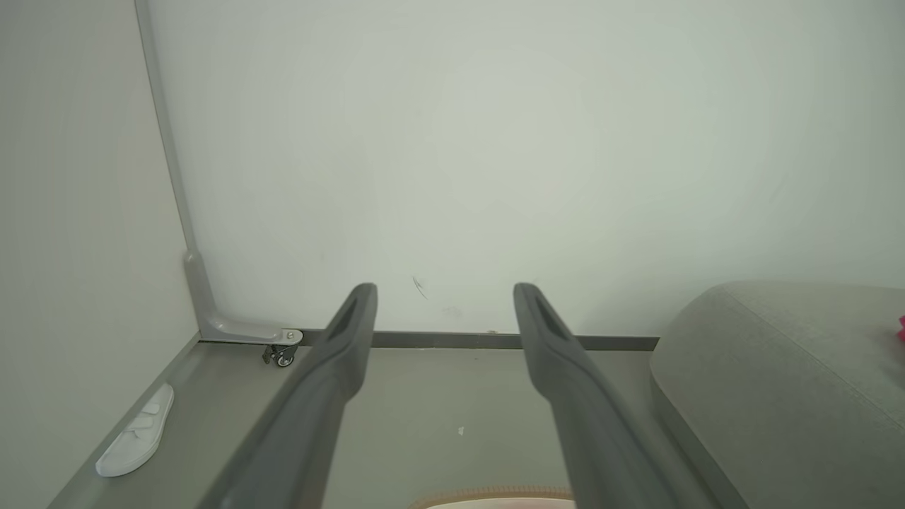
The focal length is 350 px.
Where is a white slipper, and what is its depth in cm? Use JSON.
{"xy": [130, 451], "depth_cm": 48.4}
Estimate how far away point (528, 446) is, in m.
0.61
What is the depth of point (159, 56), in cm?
51.1
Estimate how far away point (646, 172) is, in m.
0.67
